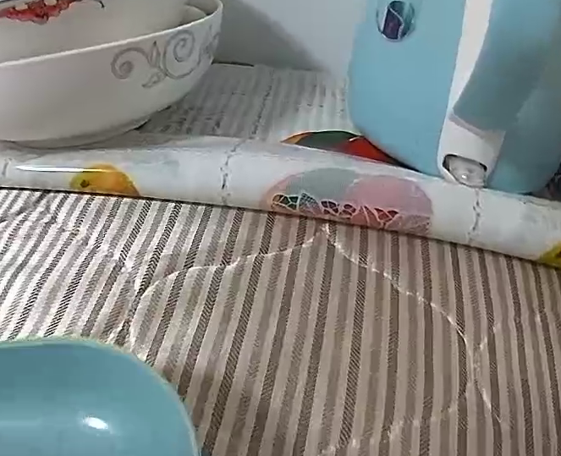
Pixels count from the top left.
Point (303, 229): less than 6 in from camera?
nope
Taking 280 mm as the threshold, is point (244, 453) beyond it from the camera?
nope
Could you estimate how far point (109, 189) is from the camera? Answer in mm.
The camera is 260 mm from point (109, 189).
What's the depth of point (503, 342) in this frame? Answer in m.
It's roughly 0.218 m from the lens.
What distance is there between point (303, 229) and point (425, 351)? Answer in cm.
That's roughly 8.6 cm.
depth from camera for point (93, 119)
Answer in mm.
The camera is 260 mm from point (93, 119).
